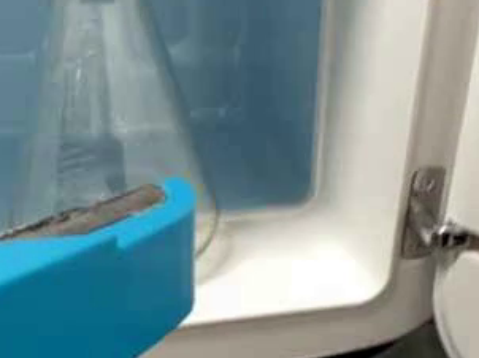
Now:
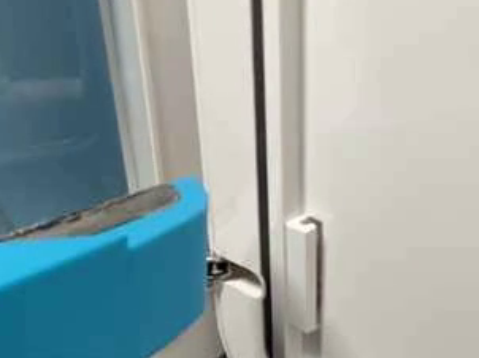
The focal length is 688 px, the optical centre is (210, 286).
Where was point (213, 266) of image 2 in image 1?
[449, 238]
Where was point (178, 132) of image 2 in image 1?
[438, 102]
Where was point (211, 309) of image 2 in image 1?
[424, 280]
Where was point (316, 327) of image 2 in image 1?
out of view
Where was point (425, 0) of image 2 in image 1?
out of view
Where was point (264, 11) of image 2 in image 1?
out of view
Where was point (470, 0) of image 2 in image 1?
out of view
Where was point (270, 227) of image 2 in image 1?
out of view
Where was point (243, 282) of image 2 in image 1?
out of view
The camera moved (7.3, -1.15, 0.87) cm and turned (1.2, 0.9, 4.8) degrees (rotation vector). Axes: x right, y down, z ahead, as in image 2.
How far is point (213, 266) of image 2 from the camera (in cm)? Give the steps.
Match in image 1: (449, 238)
Lens distortion: small
Corrected for the turn = (449, 238) rotated by (-1.2, -0.9, -4.8) degrees = (432, 233)
Disparity in x = 432 - 213 = 219 px
Pixels from centre = 432 - 210 = 222 px
Depth = (focal length × move right - pixels from centre × move ahead) / disparity = (688 × 7.3 - 222 × 0.87) / 219 = (5022.4 - 193.14) / 219 = 4829.26 / 219 = 22.1 cm
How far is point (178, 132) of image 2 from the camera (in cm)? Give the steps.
Match in image 1: (438, 102)
Lens distortion: small
Corrected for the turn = (438, 102) rotated by (-1.2, -0.9, -4.8) degrees = (409, 100)
Disparity in x = 409 - 178 = 231 px
Pixels from centre = 409 - 210 = 199 px
Depth = (focal length × move right - pixels from centre × move ahead) / disparity = (688 × 7.3 - 199 × 0.87) / 231 = (5022.4 - 173.13) / 231 = 4849.27 / 231 = 21.0 cm
